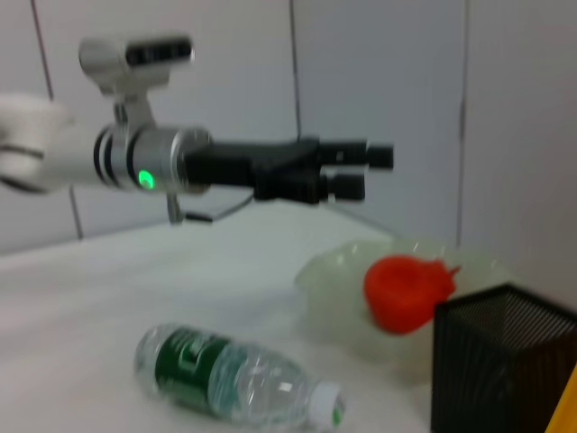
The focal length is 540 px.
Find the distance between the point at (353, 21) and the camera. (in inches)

31 in, roughly.

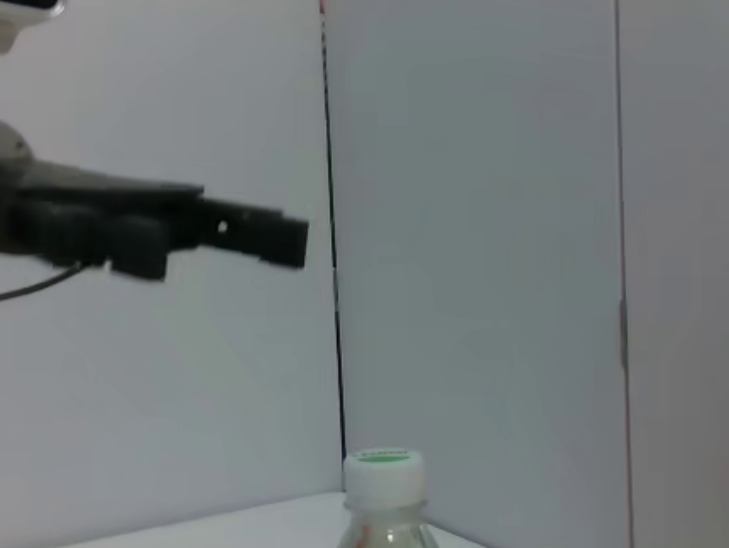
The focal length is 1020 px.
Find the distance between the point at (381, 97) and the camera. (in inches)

37 in, roughly.

